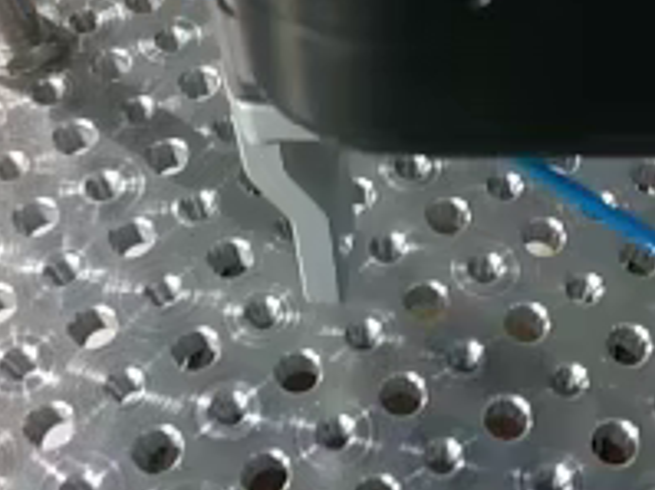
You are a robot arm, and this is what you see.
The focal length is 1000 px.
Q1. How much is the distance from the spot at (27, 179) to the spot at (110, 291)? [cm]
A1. approx. 3.3cm

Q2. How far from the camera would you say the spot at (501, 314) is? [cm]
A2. approx. 19.3cm

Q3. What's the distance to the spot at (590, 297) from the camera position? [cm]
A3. approx. 19.7cm

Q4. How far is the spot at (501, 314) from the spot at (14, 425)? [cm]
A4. approx. 9.2cm

